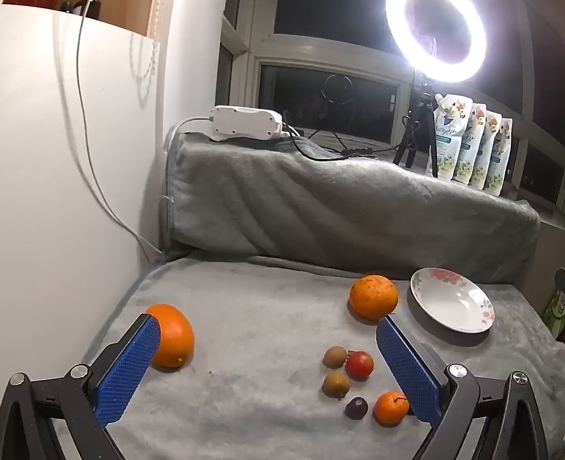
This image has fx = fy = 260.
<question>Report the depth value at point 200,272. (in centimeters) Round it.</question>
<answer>41 centimeters</answer>
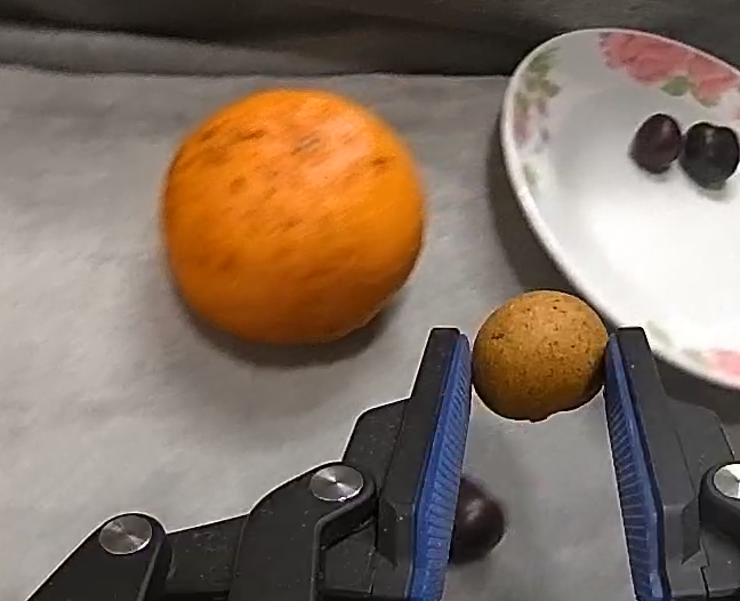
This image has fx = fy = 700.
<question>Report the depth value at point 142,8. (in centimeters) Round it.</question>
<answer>24 centimeters</answer>
